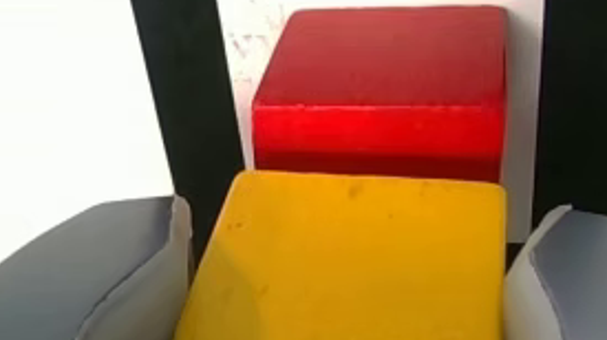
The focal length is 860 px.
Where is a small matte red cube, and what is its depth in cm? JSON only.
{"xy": [367, 91], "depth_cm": 13.9}
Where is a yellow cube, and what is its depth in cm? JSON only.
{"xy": [338, 338], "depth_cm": 10.8}
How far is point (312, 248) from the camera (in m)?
0.12
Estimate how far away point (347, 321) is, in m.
0.11
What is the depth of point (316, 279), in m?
0.12
